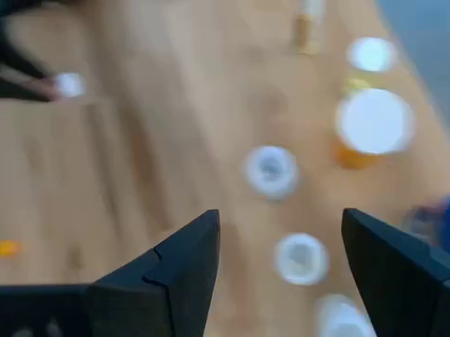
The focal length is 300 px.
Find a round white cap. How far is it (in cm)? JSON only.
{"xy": [370, 51], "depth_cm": 21.2}
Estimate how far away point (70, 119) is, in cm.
46.7
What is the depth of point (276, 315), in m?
0.24
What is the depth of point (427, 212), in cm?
20.0
